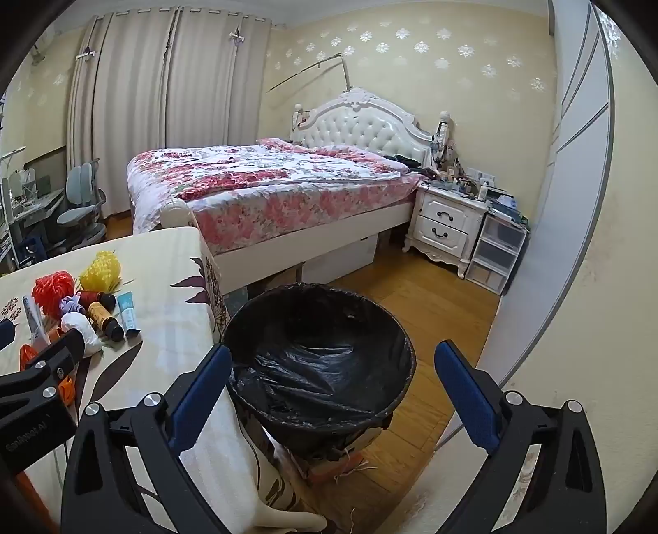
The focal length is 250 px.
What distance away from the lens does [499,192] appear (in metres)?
1.51

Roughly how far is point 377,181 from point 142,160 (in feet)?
5.55

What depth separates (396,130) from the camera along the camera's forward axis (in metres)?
1.94

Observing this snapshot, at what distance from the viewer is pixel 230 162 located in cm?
115.8

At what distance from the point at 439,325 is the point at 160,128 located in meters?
3.16

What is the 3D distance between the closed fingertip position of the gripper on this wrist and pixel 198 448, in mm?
138

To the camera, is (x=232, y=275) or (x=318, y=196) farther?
(x=318, y=196)

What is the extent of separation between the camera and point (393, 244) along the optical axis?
2020 millimetres

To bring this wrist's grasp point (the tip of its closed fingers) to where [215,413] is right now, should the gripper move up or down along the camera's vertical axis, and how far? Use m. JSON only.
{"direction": "down", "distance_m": 0.076}

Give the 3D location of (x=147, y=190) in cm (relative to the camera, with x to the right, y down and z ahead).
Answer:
(-70.1, -32.5, 72.9)

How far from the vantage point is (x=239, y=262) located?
0.88 m

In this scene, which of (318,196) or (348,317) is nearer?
(348,317)

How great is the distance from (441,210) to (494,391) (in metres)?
1.76

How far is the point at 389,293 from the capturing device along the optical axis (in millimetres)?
1434

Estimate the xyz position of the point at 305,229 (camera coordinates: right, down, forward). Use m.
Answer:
(-0.114, -0.199, 1.057)

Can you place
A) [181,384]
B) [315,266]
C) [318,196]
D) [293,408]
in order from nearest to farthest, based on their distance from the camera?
[181,384]
[293,408]
[318,196]
[315,266]

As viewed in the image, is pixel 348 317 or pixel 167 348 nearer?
pixel 167 348

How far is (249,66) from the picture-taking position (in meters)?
2.28

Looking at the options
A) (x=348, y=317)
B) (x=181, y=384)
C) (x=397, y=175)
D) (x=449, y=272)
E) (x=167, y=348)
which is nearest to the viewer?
(x=181, y=384)

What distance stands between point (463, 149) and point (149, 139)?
3123mm

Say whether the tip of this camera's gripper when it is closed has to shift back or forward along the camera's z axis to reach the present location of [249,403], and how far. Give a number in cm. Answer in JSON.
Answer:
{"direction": "forward", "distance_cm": 10.1}

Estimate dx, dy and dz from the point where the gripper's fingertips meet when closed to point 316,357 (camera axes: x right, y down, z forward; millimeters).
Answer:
(-28, 103, 290)

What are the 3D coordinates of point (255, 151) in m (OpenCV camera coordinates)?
(-0.699, -1.131, 2.021)

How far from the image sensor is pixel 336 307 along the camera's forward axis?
17.41 inches

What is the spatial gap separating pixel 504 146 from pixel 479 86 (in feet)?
1.86

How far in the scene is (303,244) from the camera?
1095mm

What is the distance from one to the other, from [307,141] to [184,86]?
167.3cm
